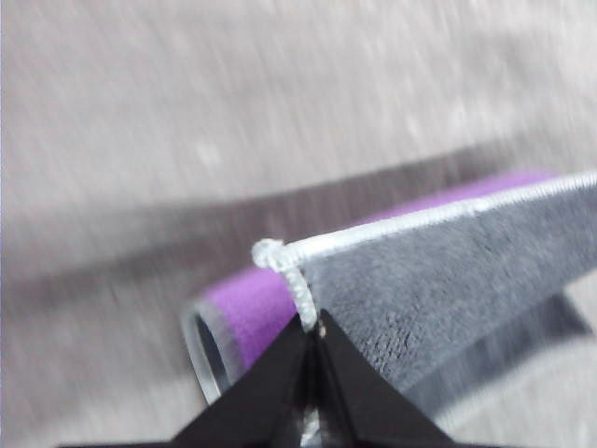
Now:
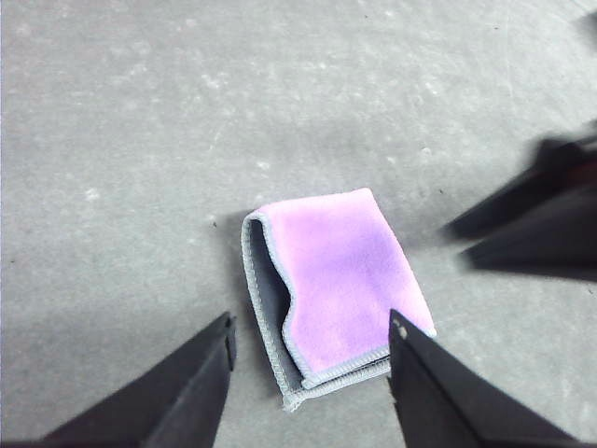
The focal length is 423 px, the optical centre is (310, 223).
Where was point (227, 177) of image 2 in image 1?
[135, 184]
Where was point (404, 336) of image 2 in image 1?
on the gripper
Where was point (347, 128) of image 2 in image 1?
[349, 63]
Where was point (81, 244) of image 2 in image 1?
out of view
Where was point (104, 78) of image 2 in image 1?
out of view
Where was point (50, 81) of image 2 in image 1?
out of view
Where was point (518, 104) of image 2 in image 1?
[567, 17]
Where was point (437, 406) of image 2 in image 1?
on the gripper
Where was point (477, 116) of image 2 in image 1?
[522, 37]
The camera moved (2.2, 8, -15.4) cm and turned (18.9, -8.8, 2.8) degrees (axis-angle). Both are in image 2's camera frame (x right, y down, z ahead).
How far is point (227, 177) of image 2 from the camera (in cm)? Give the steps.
In image 1: (135, 184)
Lens distortion: small
Corrected for the turn = (135, 184) rotated by (-18.9, 8.8, -2.8) degrees = (206, 331)
Disparity in y = 331 - 177 = 154 px
Pixels from centre = 331 - 223 = 108 px
Depth = (focal length * move down - pixels from centre * move ahead) / disparity = (423 * 8 - 108 * (-15.4)) / 154 = (3384 - (-1663.2)) / 154 = 5047.2 / 154 = 32.8 cm
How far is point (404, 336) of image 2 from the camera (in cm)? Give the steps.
In image 1: it moves with the camera, so can't triangulate
Depth by eye ≈ 11.0 cm
